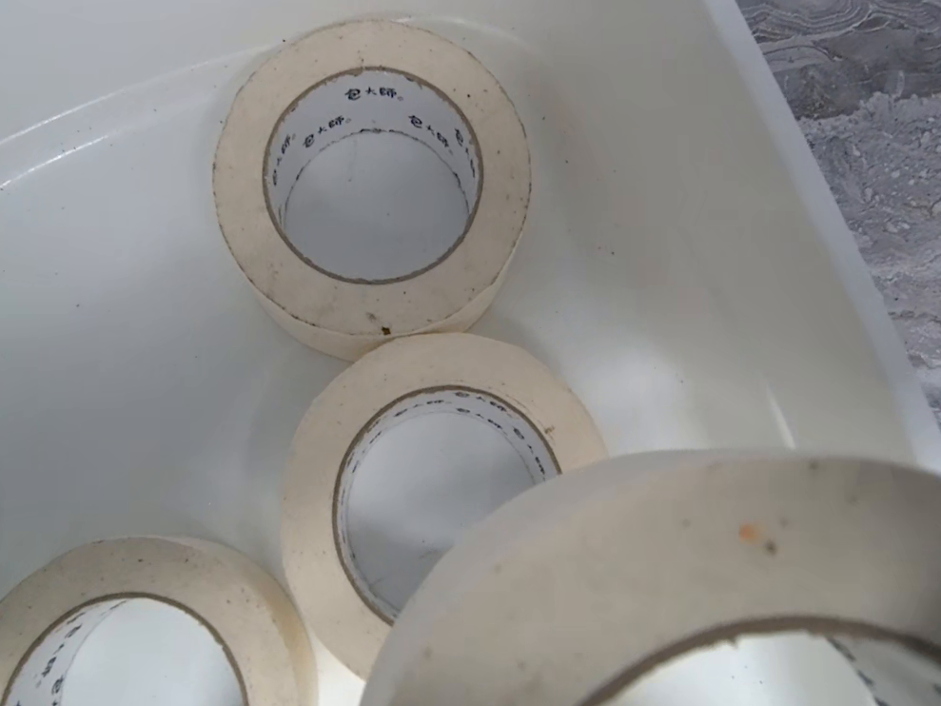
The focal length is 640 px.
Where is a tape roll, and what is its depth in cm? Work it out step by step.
Position in the image: (367, 75)
Opposite edges: (330, 26), (414, 333)
Span in pixels = √((414 − 330)² + (333 − 26)²) = 318 px
Real span ≈ 11.7 cm
Depth = focal length × real span / span in pixels = 640 × 11.7 / 318 = 23.5 cm
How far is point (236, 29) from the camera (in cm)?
25.6
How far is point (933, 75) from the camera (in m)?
0.282
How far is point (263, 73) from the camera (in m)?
0.241
